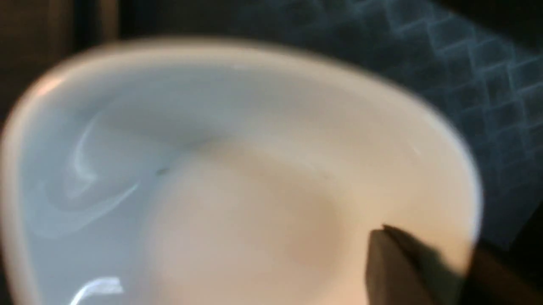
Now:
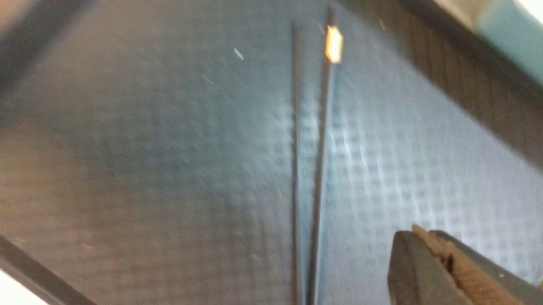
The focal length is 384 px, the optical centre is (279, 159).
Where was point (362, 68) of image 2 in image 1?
out of view
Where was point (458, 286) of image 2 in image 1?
on the gripper
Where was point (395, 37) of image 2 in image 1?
out of view
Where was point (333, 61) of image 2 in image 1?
out of view
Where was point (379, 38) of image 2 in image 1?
out of view
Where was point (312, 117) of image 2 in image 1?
out of view
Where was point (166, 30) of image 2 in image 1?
out of view
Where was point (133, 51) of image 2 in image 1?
out of view
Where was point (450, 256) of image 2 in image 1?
on the gripper
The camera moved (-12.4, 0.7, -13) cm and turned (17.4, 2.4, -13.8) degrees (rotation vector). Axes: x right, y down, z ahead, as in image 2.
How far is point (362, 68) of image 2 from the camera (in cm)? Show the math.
Match in image 1: out of view, so can't triangulate
Estimated depth ≈ 26.5 cm
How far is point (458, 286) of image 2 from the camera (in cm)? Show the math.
Match in image 1: it moves with the camera, so can't triangulate
Estimated depth ≈ 8.7 cm
